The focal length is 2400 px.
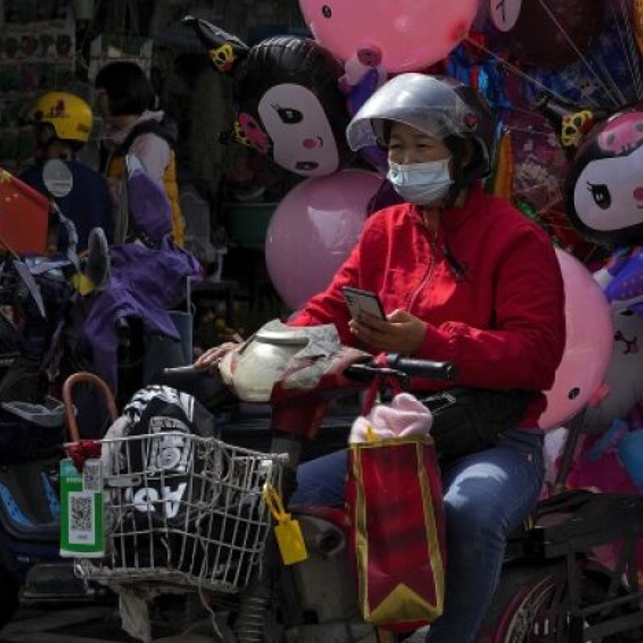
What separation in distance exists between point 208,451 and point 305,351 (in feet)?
1.19

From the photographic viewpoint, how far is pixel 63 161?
1142cm

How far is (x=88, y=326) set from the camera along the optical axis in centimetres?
879

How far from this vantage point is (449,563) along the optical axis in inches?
220

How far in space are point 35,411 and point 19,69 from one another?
5003 mm

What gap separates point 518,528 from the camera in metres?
5.98

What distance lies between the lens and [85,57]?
13563 mm

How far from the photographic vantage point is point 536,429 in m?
5.96

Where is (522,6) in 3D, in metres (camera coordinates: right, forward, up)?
(0.60, 7.20, 0.94)

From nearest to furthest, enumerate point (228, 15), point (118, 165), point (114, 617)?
1. point (114, 617)
2. point (118, 165)
3. point (228, 15)

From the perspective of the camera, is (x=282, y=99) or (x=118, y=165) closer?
(x=282, y=99)

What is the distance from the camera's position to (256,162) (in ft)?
47.8

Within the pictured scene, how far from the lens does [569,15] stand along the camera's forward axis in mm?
7156

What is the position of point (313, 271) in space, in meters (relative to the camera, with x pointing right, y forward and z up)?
(-0.03, 7.90, 0.16)

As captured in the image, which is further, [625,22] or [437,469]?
[625,22]

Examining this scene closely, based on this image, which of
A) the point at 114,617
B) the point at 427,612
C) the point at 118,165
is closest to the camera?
the point at 427,612

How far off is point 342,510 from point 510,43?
2.27 metres

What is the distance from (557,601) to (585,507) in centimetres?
34

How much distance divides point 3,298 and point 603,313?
2526 mm

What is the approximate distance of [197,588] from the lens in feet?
17.0

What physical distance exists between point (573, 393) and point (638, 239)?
1.54 feet

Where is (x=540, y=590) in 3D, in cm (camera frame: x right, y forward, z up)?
(54, 603, -67)

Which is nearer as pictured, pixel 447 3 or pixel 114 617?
pixel 447 3
